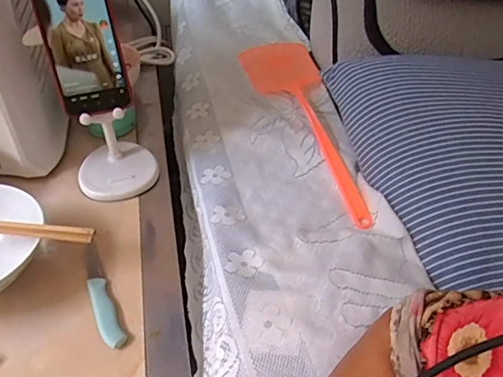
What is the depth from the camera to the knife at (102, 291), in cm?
47.7
